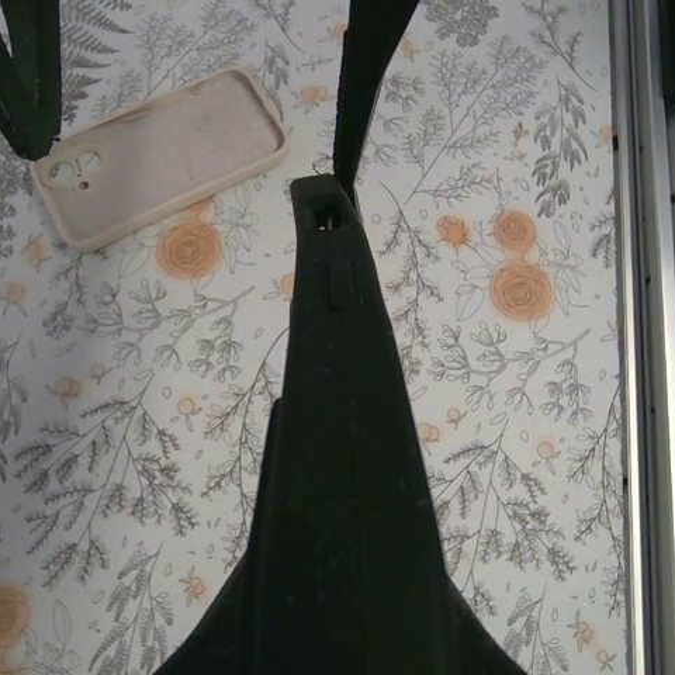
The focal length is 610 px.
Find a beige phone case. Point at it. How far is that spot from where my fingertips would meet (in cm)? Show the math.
Where the fingertips would meet: at (339, 556), depth ~ 9.5 cm
Beige phone case: at (161, 155), depth ~ 38.6 cm
Forward = object depth - fingertip depth = 38.6 - 9.5 = 29.1 cm
Right of the fingertips ~ -10.8 cm
Down from the fingertips ~ -14.9 cm
Total distance = sqrt(forward**2 + right**2 + down**2) = sqrt(29.1**2 + (-10.8)**2 + (-14.9)**2) = 34.4 cm
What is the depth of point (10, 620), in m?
0.305
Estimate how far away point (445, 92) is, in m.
0.413
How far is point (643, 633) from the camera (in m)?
0.317
